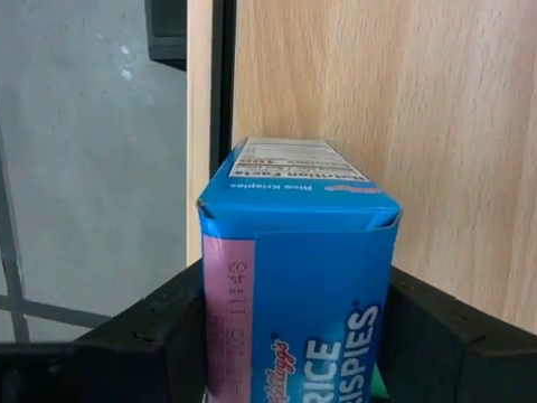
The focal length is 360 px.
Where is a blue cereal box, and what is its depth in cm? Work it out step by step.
Location: (299, 217)
Edges: (204, 270), (391, 270)
Size in the image = 391 - 204 = 187 px
Actual size ~ 3.8 cm
Distance = focal length * actual size / size in the image = 360 * 3.8 / 187 = 7.3 cm
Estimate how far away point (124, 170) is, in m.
1.171
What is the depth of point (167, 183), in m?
1.151
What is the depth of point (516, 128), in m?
0.165
